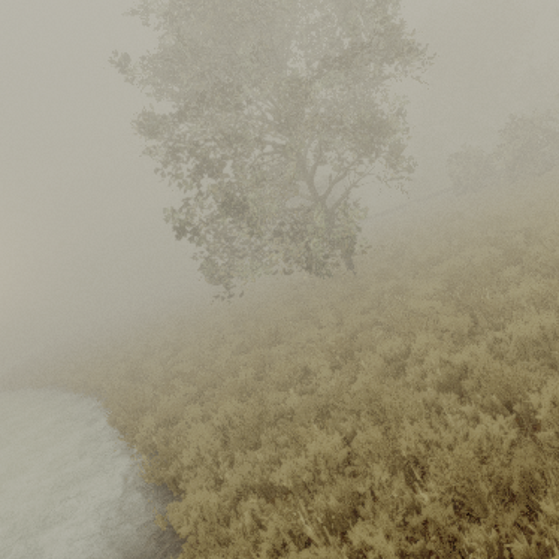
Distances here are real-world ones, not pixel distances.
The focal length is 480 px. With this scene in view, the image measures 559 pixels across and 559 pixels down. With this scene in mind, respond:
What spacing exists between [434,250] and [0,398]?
102 ft

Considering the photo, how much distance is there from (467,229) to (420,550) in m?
15.5

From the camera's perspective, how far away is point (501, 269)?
10.8 metres

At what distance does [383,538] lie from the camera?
4.50 metres

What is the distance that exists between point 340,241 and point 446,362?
27.2 ft

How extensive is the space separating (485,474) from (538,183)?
19195 mm

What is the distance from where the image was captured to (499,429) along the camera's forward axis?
5.62 metres

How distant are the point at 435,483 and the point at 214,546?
8.83 feet

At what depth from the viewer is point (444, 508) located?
4.66 m

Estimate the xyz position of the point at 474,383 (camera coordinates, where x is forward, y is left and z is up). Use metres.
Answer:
(6.54, -2.60, -1.32)

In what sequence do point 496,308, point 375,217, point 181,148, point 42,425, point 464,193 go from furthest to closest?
point 375,217 → point 464,193 → point 42,425 → point 181,148 → point 496,308

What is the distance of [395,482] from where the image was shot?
529 centimetres

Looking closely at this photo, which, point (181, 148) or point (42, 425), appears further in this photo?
point (42, 425)

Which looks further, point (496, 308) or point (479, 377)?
point (496, 308)

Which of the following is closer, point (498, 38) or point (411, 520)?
point (411, 520)

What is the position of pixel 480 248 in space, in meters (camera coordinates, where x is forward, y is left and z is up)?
(13.49, -5.75, 0.94)

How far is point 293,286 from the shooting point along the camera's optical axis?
2124 cm

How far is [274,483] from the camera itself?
684cm

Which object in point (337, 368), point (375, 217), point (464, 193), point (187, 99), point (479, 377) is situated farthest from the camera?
point (375, 217)

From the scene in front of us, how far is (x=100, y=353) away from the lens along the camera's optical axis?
95.2 feet

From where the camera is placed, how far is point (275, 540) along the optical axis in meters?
5.35
